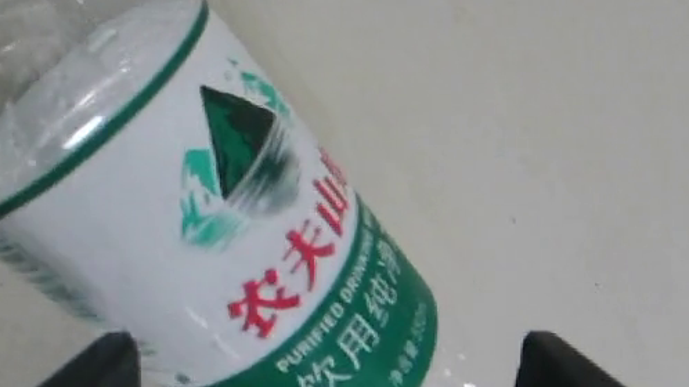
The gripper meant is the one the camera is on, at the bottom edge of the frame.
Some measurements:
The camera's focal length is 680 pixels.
[request] is the gripper right of the bottle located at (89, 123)
[reply] yes
[request] To line the tool tip up with the bottle, do you move up or down in the image?
[reply] Camera frame says up.
